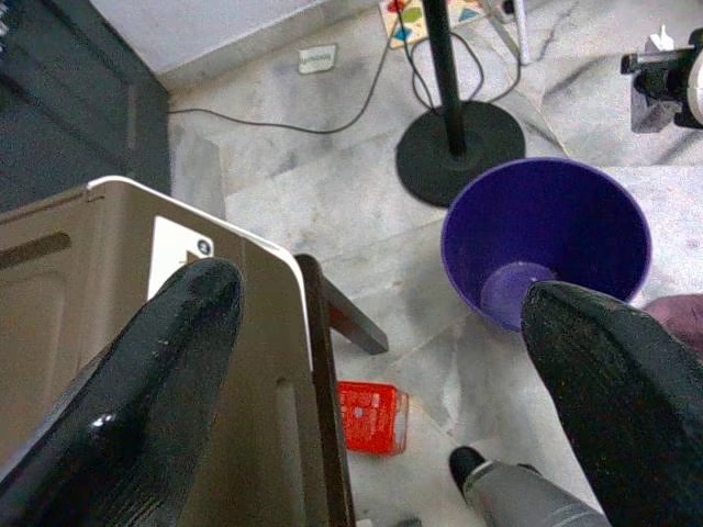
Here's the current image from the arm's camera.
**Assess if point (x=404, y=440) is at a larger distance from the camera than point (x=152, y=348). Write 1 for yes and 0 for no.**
1

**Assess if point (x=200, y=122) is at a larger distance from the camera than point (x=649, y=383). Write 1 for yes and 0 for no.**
1

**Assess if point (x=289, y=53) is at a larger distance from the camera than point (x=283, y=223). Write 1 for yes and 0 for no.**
1

